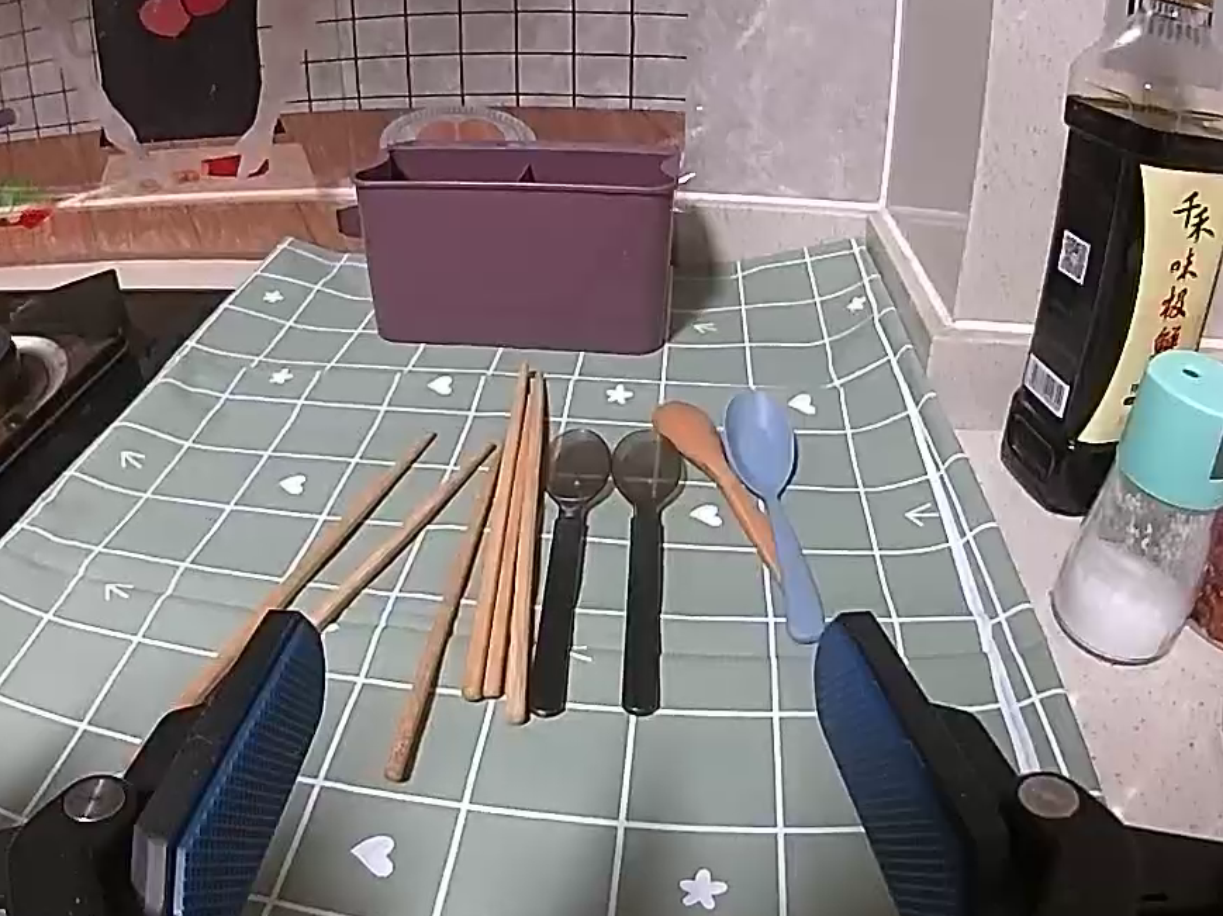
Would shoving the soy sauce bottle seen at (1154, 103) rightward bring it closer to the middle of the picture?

no

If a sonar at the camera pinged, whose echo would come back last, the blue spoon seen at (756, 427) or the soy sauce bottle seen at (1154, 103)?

the blue spoon

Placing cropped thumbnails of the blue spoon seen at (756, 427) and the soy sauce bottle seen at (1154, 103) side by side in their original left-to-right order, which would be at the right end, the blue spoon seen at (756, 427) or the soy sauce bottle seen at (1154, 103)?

the soy sauce bottle

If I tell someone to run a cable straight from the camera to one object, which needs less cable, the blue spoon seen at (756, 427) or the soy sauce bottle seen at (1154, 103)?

the soy sauce bottle

